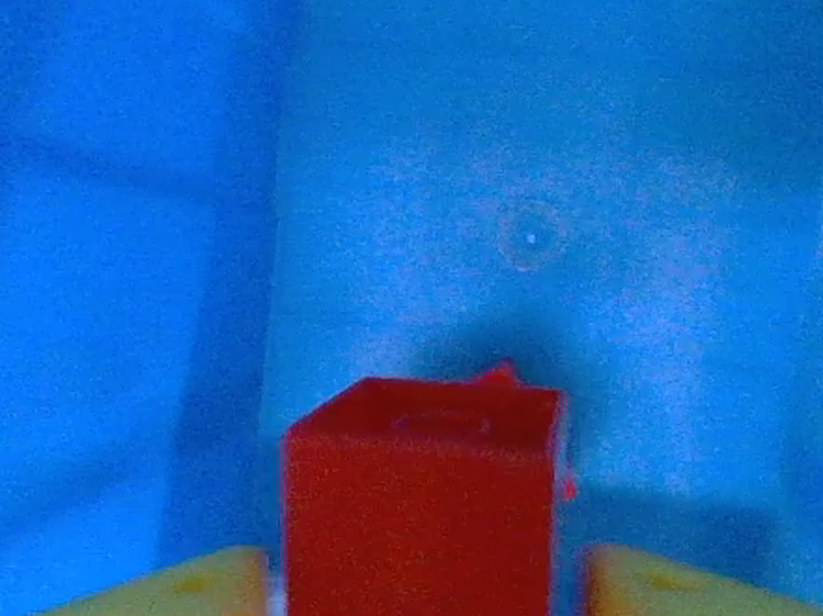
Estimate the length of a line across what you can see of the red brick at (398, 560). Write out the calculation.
Actual size ≈ 3.1 cm
Edges: (284, 560), (551, 560)
Apparent size = 551 − 284 = 267 px
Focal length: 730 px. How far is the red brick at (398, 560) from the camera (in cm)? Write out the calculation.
Depth = focal length × actual size ÷ apparent size = 730 × 3.1 ÷ 267 = 8.5 cm
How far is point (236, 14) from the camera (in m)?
0.15
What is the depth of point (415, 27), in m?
0.17
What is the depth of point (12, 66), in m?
0.09
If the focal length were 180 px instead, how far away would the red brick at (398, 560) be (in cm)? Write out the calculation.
Depth = focal length × actual size ÷ apparent size = 180 × 3.1 ÷ 267 = 2.1 cm
